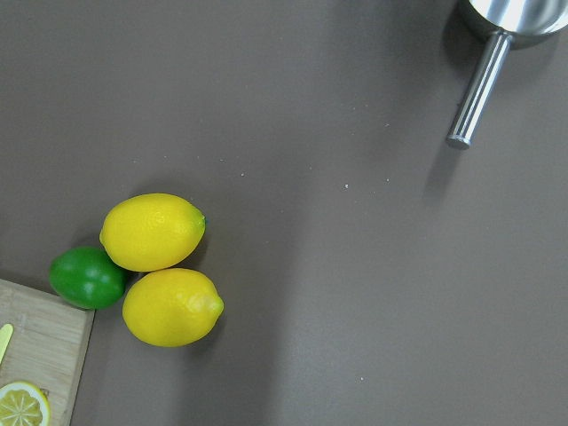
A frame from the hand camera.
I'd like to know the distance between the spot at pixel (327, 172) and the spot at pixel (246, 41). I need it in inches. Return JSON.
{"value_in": 5.7}
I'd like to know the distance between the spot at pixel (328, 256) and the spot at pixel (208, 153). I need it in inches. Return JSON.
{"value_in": 5.9}
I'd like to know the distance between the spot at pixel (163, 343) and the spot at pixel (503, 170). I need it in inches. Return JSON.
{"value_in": 12.8}
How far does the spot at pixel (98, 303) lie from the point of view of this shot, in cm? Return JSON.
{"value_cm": 36.1}
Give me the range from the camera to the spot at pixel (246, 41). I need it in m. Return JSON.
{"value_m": 0.385}
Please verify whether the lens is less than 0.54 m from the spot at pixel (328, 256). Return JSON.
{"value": true}
